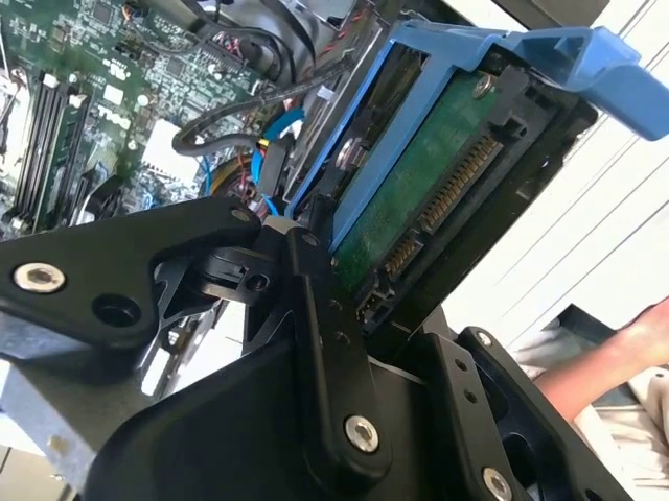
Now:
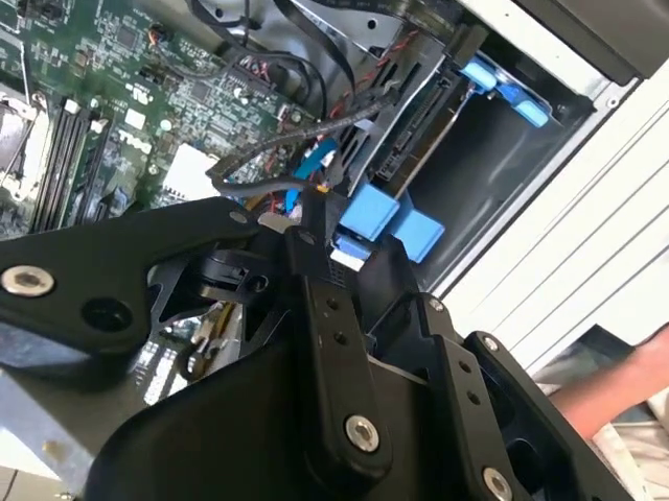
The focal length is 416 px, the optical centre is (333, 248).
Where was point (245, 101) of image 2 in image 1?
[218, 77]
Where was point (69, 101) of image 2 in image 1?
[47, 75]
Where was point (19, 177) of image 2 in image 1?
[2, 152]
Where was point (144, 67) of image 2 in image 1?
[120, 42]
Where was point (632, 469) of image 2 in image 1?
[614, 450]
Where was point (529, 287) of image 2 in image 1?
[504, 265]
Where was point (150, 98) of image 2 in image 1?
[127, 74]
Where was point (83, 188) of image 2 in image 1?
[64, 163]
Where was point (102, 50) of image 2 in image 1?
[79, 26]
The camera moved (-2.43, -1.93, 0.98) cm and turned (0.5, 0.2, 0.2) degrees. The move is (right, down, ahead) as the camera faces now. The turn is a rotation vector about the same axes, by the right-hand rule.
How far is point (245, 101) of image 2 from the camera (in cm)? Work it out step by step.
In image 1: (218, 77)
Lens distortion: small
Without the rotation = (218, 77) rotated by (-0.5, -0.2, -0.2) degrees = (216, 81)
Shift in x = 216 − 245 = -29 px
Pixels from centre = 216 − 333 = -117 px
Depth = (focal length × move right − pixels from centre × move ahead) ÷ shift = (416 × (-2.43) − (-117) × 0.98) ÷ (-29) = (-1010.88 − (-114.66)) ÷ (-29) = -896.22 ÷ (-29) = 30.9 cm
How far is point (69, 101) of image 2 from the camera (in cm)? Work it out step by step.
In image 1: (47, 75)
Lens distortion: small
Without the rotation = (47, 75) rotated by (-0.5, -0.2, -0.2) degrees = (45, 80)
Shift in x = 45 − 69 = -24 px
Pixels from centre = 45 − 333 = -288 px
Depth = (focal length × move right − pixels from centre × move ahead) ÷ shift = (416 × (-2.43) − (-288) × 0.98) ÷ (-24) = (-1010.88 − (-282.24)) ÷ (-24) = -728.64 ÷ (-24) = 30.4 cm
